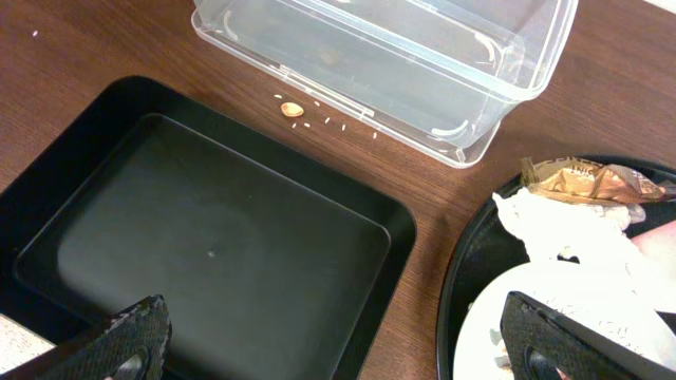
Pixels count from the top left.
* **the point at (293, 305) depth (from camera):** 26 cm
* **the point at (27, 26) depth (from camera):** 33 cm
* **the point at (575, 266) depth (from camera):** 27 cm
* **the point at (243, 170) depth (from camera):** 30 cm
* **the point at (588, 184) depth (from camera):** 27 cm
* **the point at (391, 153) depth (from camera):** 32 cm
